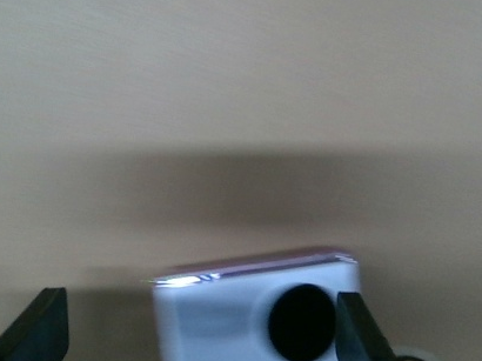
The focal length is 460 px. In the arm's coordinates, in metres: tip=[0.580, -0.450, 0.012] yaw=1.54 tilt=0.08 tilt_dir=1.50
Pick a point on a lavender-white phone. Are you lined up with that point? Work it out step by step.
Lavender-white phone: pixel (246, 328)
Going straight down, the gripper lands at: (203, 300)
Error right in the image ~ 0.015 m
Error up in the image ~ -0.012 m
Image right, in the arm's axes = (cos(yaw), sin(yaw)) = (cos(1.54), sin(1.54)) = (0.031, 1.000)
Image up, in the arm's axes = (-sin(yaw), cos(yaw)) = (-1.000, 0.031)
Move = error right * image right + error up * image up = 0.015 * (0.031, 1.000) + (-0.012) * (-1.000, 0.031) = (0.012, 0.015) m
Goal = tip + move = (0.580, -0.450) + (0.012, 0.015) = (0.592, -0.435) m
Length of the move = sqrt(0.012**2 + 0.015**2) = 0.019 m
Lined up (within 0.02 m)? 0.019 < 0.02, so yes
